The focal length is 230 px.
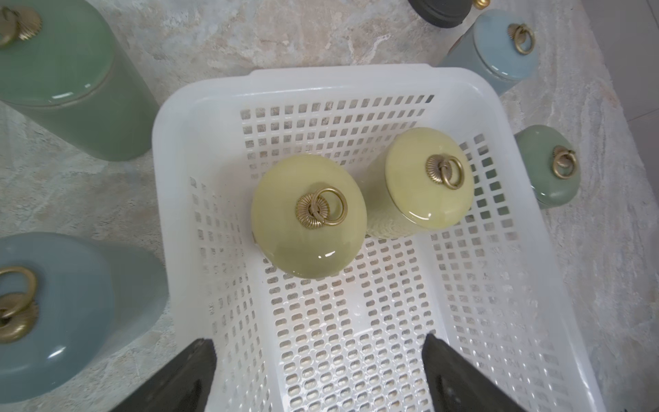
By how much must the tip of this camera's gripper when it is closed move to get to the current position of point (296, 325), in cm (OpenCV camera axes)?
(-2.6, 5.3, 13.0)

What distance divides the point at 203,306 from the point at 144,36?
27.3 cm

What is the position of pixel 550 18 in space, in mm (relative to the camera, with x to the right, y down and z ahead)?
(395, -315, 398)

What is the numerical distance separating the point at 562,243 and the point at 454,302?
0.209m

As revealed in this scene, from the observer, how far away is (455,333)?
25.4cm

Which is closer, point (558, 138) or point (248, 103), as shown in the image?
point (248, 103)

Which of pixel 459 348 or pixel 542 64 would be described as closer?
pixel 459 348

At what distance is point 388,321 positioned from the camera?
24.5cm

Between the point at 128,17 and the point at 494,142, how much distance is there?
37.1 centimetres

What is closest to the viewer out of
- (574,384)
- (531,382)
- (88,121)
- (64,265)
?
(64,265)

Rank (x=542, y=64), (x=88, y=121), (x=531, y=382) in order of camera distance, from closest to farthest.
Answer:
(x=88, y=121) → (x=531, y=382) → (x=542, y=64)

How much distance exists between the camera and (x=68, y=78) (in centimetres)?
13.8

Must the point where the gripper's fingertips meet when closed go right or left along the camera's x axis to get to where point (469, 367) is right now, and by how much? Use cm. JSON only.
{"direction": "right", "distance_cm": 4.6}

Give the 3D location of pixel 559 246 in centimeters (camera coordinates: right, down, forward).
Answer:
(33.2, 4.3, 32.0)

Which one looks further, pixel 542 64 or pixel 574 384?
pixel 542 64

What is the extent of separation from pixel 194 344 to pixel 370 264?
0.629 ft

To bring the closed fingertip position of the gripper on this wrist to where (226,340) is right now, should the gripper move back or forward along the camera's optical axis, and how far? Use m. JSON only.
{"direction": "forward", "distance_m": 0.051}

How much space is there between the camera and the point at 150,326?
0.191 m

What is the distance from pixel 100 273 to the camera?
0.420ft

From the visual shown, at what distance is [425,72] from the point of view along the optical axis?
7.23 inches

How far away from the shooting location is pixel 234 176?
0.201 metres

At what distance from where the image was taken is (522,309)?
199mm

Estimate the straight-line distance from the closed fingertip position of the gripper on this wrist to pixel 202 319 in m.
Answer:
0.069

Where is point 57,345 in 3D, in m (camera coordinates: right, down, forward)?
(-0.134, 0.062, 0.115)

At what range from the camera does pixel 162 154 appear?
0.129 metres

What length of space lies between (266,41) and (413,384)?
0.390 meters

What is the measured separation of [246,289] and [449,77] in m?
0.241
